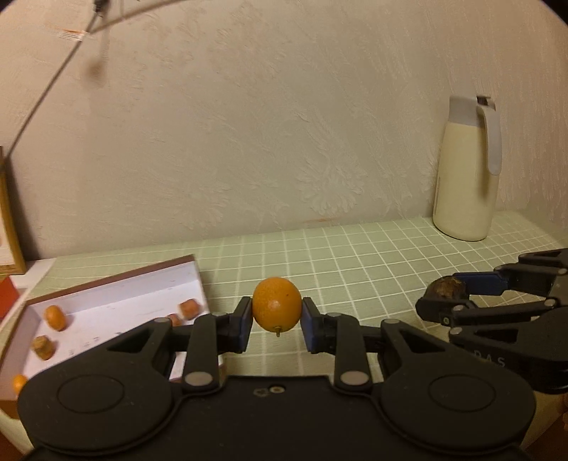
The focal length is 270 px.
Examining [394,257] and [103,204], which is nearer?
[394,257]

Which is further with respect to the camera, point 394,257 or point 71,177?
point 71,177

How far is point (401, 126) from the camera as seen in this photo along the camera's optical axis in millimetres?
445

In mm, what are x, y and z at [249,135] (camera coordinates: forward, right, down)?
(447, -53, -188)

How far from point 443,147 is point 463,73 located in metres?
0.21

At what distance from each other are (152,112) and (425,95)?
0.53 meters

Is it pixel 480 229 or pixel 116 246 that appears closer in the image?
pixel 480 229

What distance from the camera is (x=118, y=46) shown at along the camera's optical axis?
13.02 inches

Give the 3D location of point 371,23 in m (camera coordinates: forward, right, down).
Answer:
(0.346, 0.173, -0.405)

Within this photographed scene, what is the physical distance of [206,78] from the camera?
39.0 centimetres

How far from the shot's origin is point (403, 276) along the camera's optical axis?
1.166 feet

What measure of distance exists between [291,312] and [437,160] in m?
0.52

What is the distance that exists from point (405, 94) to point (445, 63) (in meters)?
0.14

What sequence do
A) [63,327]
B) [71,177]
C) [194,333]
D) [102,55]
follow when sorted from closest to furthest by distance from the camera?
[194,333], [63,327], [102,55], [71,177]

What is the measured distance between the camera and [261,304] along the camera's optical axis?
14.3 centimetres

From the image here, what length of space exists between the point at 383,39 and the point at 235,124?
0.33m

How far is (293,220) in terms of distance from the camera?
0.53 m

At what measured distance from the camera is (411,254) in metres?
0.40

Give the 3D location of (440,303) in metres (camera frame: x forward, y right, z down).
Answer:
(0.162, 0.116, 0.045)

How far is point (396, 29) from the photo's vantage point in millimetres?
348

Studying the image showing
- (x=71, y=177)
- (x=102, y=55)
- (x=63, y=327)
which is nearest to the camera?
(x=63, y=327)

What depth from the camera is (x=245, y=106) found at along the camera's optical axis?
421 mm

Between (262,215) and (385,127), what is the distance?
0.30 meters
